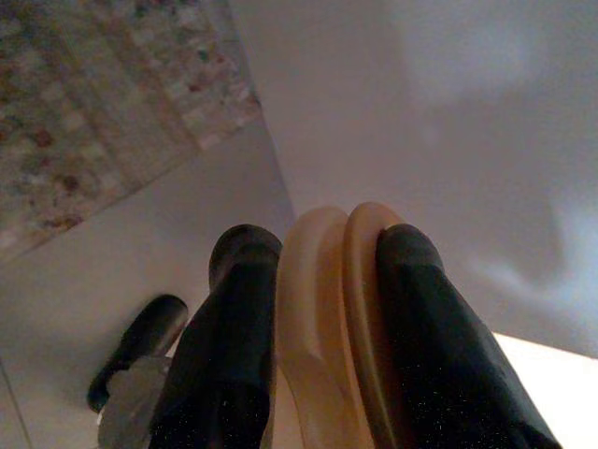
camera-to-spot at pixel (15,57) distance: 0.51 m.
the spot at pixel (355,290) camera range: 0.07 m.
camera range to the spot at pixel (555,330): 0.27 m.
